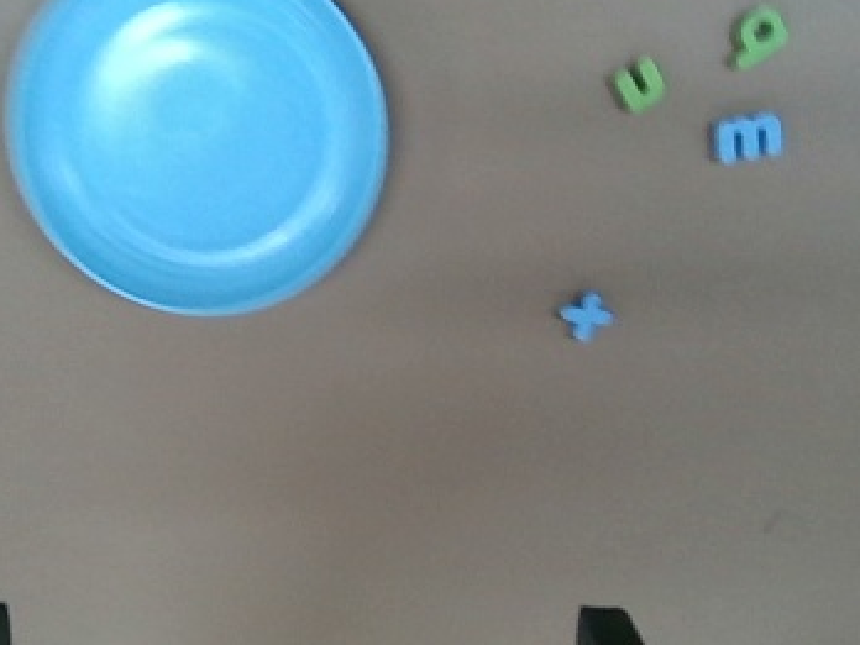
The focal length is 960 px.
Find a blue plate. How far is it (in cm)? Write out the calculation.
Position in the image: (201, 134)
Opposite edges: (8, 127), (386, 127)
Span in the image = 386 - 8 = 378 px
Real span ≈ 20.1 cm
Depth = focal length × real span / span in the image = 960 × 20.1 / 378 = 51.0 cm
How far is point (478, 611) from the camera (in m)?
0.634
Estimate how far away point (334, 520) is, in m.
0.609
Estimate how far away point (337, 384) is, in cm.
58.4
